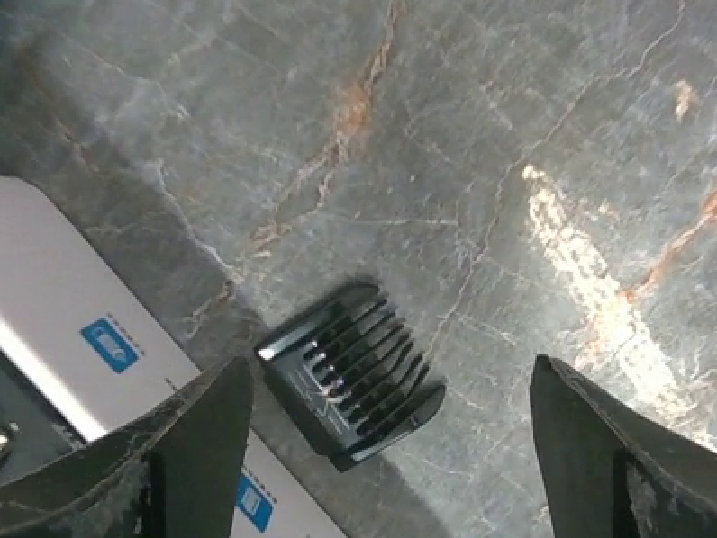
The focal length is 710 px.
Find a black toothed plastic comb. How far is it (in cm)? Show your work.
Pixel: (344, 369)
Edge pixels: (307, 311), (394, 441)
Size in the image = √((394 − 307)² + (441 − 311)²) = 156 px
Actual size ≈ 4.9 cm
Distance = focal length × actual size ÷ size in the image = 710 × 4.9 ÷ 156 = 22.3 cm
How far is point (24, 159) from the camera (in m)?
0.22
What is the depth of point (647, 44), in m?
0.20
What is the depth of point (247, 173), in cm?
21.4
